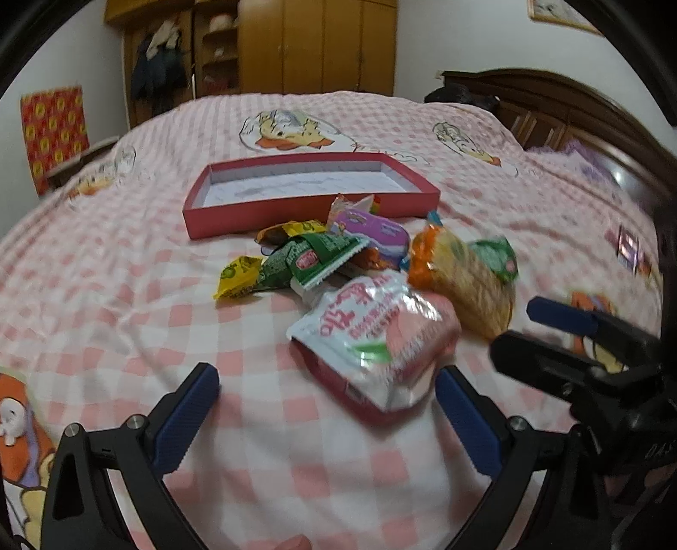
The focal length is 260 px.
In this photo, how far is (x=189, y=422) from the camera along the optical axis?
0.241ft

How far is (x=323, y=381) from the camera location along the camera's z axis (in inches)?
4.63

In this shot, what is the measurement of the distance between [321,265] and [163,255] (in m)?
0.148

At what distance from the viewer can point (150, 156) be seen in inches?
18.56

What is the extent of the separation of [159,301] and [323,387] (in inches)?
5.11

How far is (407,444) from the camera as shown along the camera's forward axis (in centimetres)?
9.9

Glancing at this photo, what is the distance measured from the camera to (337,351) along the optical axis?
111mm

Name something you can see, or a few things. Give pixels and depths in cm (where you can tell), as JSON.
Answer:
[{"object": "empty red box", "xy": [311, 212], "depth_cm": 24.7}, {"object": "bedspread", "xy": [101, 323], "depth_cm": 12.0}, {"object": "pink-and-white packet", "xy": [380, 336], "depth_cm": 11.7}, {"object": "wooden headboard", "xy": [564, 109]}]

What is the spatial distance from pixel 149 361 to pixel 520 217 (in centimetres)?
45.7

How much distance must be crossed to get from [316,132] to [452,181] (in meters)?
0.363

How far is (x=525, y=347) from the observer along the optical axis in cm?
7.9

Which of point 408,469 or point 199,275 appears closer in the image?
point 408,469

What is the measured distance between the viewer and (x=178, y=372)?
110mm

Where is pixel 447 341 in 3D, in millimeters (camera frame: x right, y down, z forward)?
(56, 33, 122)

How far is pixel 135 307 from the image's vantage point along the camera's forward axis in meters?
0.150

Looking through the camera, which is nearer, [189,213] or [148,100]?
[189,213]

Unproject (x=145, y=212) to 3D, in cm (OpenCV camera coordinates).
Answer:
(-24.2, -8.3, 26.0)

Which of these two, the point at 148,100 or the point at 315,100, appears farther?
the point at 148,100
